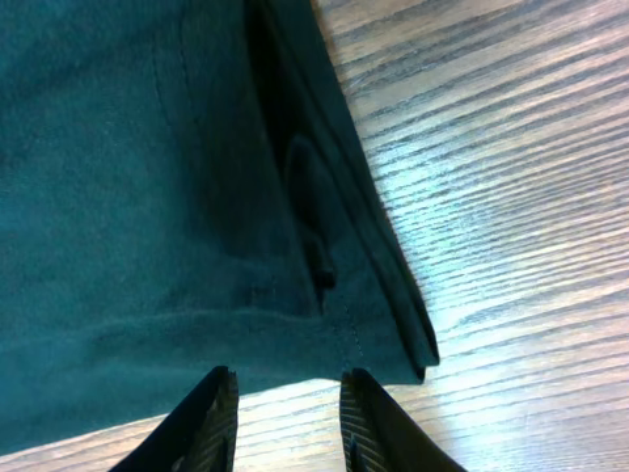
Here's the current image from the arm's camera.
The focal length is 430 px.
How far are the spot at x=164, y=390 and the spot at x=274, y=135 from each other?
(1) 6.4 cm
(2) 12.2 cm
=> (2)
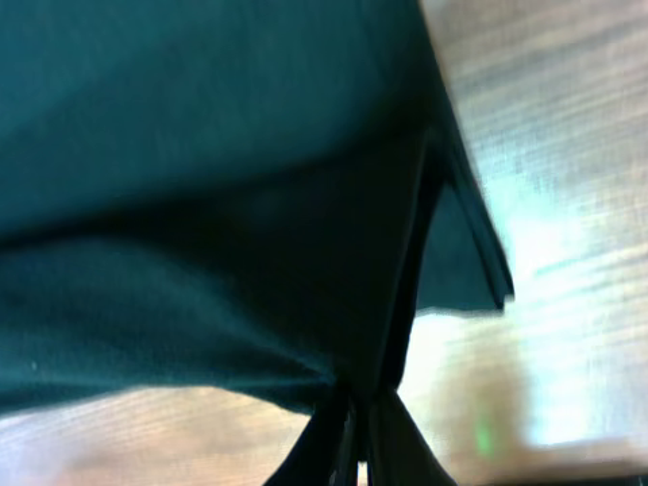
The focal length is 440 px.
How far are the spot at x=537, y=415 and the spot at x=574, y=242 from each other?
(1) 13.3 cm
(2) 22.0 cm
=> (1)
